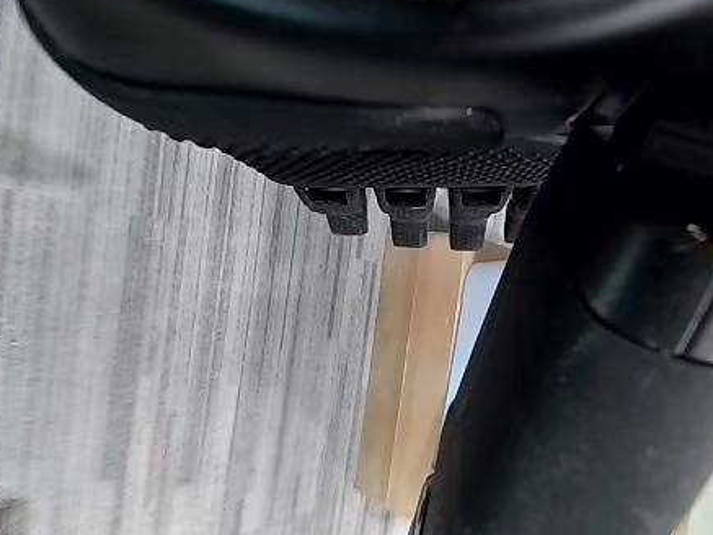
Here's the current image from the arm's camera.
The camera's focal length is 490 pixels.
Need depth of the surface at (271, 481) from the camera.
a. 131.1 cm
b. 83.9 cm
b
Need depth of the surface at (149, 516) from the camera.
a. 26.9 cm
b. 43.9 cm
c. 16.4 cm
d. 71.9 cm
d
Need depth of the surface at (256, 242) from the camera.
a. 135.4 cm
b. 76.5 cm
b
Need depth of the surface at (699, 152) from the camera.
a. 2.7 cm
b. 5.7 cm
b
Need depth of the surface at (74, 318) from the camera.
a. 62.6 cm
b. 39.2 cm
a
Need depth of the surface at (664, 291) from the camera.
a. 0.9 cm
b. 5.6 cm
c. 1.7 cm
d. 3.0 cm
b
